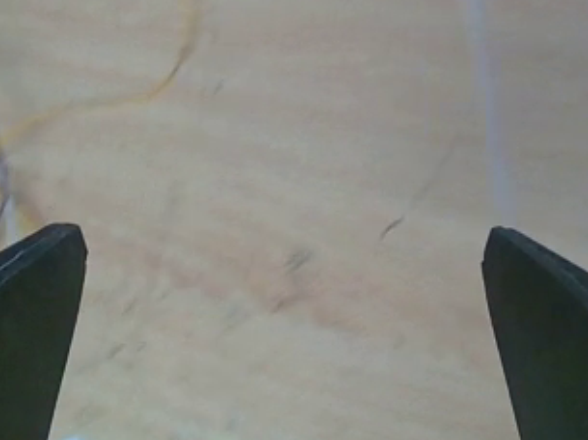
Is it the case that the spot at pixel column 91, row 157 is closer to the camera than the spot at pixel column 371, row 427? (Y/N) N
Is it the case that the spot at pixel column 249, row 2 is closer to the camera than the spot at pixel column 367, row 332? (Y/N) N
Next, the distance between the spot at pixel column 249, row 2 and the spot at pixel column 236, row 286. About 153 millimetres
